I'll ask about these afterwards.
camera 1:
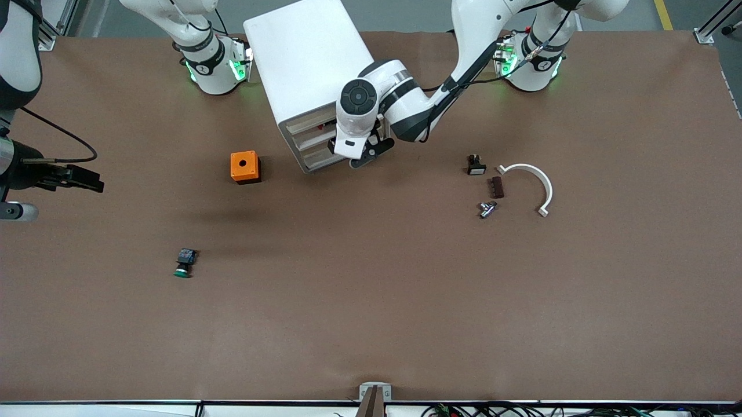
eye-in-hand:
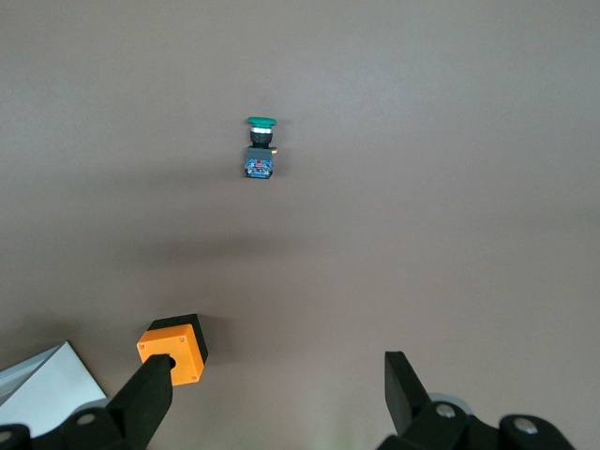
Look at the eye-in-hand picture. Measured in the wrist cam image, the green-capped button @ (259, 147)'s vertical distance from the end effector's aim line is 12.6cm up.
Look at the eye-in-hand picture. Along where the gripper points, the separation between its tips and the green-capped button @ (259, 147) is 33.4cm.
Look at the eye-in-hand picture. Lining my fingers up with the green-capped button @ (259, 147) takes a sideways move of 4.3cm to the left.
